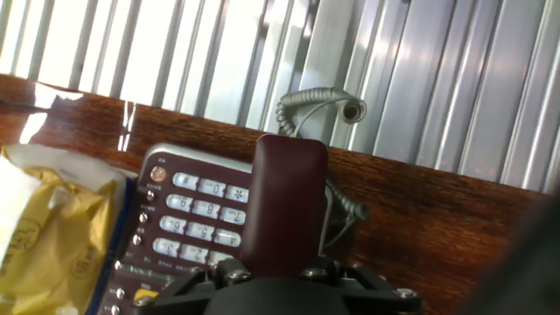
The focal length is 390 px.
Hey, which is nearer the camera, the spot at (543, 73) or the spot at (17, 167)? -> The spot at (17, 167).
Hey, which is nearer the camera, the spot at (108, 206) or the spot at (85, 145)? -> The spot at (108, 206).
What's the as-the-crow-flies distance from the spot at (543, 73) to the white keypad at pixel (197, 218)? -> 32.7 centimetres.
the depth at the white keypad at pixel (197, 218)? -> 32.8 centimetres.
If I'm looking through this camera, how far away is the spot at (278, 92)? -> 36.1 centimetres.
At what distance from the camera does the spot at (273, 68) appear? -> 36.1 centimetres.
